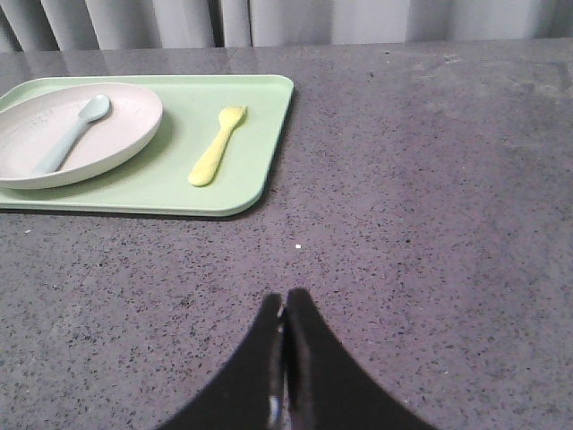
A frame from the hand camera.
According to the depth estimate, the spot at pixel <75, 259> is 34.5 centimetres from the camera.
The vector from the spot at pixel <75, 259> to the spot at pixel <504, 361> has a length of 30.5 centimetres.
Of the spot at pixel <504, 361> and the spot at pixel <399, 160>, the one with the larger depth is the spot at pixel <399, 160>.
